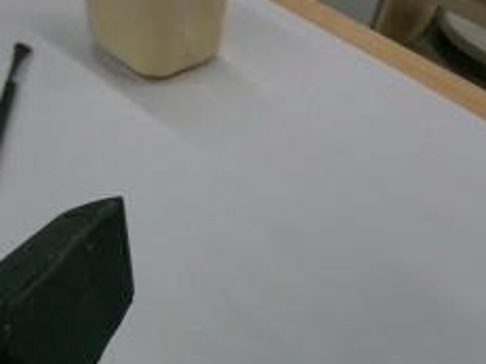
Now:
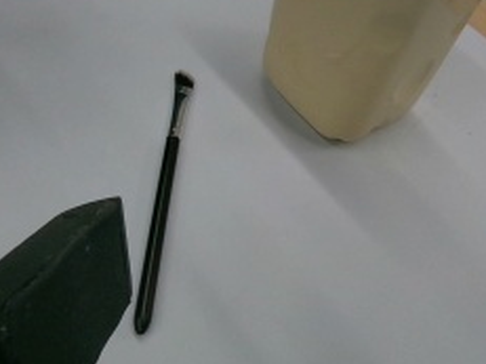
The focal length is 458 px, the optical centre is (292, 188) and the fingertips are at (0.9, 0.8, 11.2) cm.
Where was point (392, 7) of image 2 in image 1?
out of view
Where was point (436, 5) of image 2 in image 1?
out of view
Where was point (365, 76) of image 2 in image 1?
[150, 11]
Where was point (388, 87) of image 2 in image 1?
[173, 20]
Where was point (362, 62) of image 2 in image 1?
out of view
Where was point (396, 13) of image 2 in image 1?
out of view
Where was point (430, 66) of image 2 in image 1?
[209, 6]
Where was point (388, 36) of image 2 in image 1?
out of view
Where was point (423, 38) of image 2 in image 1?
out of view
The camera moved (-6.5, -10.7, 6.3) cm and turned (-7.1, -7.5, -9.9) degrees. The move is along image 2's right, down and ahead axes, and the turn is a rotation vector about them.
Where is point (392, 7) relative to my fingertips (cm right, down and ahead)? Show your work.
Match in image 1: out of view, so can't triangulate
Estimated depth ≈ 18.9 cm
Right of the camera = (x - centre x) * depth / focal length = (392 - 292) * 18.9 / 458 = 4.1 cm
Down from the camera = (y - centre y) * depth / focal length = (7 - 188) * 18.9 / 458 = -7.5 cm
Offset = (right, down, depth) - fingertips = (4.1, -7.5, 18.9) - (0.9, 0.8, 11.2) = (3.2, -8.3, 7.7) cm
If I closed now, would that point be between the fingertips? no
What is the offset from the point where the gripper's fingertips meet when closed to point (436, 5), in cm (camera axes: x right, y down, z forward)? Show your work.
Match in image 1: out of view, so can't triangulate
Estimated depth ≈ 19.5 cm
Right of the camera = (x - centre x) * depth / focal length = (436 - 292) * 19.5 / 458 = 6.1 cm
Down from the camera = (y - centre y) * depth / focal length = (5 - 188) * 19.5 / 458 = -7.8 cm
Offset = (right, down, depth) - fingertips = (6.1, -7.8, 19.5) - (0.9, 0.8, 11.2) = (5.2, -8.6, 8.3) cm
If I closed now, would that point be between the fingertips? no
